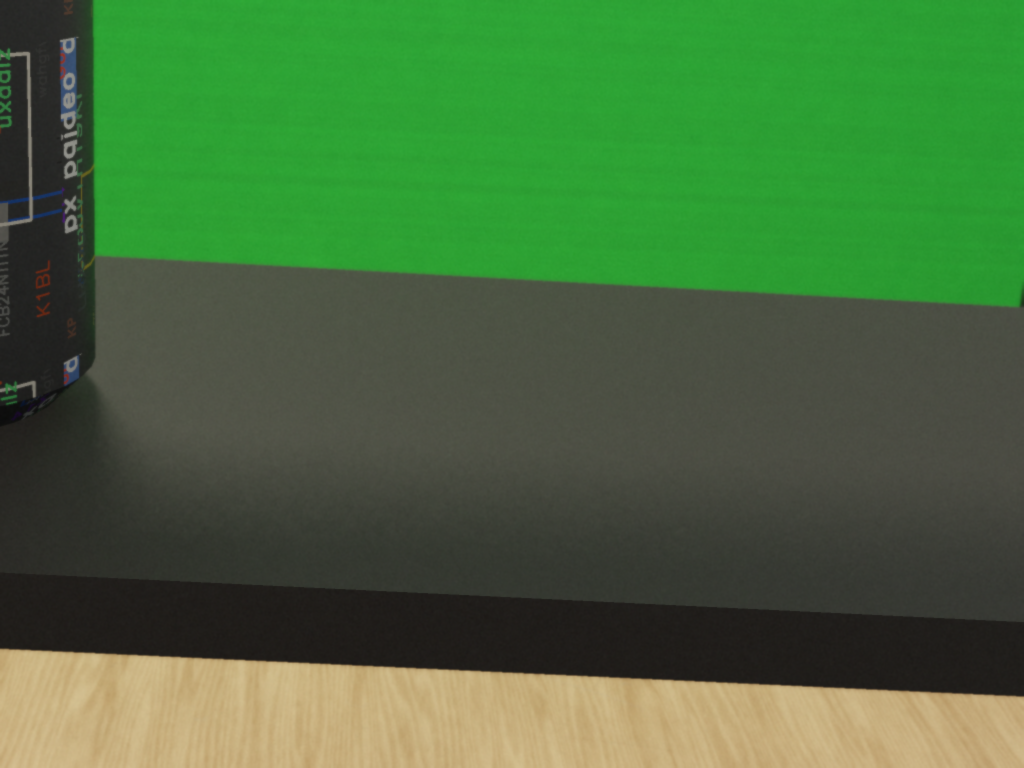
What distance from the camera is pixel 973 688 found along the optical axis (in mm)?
245

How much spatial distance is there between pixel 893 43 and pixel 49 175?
2.504 ft

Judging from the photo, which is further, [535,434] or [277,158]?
[277,158]

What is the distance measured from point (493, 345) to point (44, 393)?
0.100m

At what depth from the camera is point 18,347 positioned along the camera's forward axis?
11.18 inches

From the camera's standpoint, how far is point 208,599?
9.39 inches

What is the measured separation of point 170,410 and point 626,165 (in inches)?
27.44

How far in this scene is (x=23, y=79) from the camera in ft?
0.896

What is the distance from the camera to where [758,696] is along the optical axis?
0.828 meters

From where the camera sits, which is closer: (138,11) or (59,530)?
(59,530)

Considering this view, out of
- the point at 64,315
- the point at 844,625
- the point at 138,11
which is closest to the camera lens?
the point at 844,625

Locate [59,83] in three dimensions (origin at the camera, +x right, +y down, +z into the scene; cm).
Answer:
(-7.2, -4.8, 28.1)

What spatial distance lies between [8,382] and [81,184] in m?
0.035

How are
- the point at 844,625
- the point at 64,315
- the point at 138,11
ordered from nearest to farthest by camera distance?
the point at 844,625 → the point at 64,315 → the point at 138,11

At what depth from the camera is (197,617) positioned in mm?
239

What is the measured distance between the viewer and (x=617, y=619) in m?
0.241

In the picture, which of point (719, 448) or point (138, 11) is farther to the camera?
point (138, 11)

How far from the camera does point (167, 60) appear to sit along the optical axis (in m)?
0.941

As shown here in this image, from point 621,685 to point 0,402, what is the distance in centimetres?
57.9

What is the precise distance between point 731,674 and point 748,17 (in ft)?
2.506

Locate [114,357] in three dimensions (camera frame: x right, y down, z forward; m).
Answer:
(-0.075, -0.005, 0.334)

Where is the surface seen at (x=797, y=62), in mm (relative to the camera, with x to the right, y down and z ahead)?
(157, -176, 972)

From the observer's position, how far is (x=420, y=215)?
97.9 centimetres
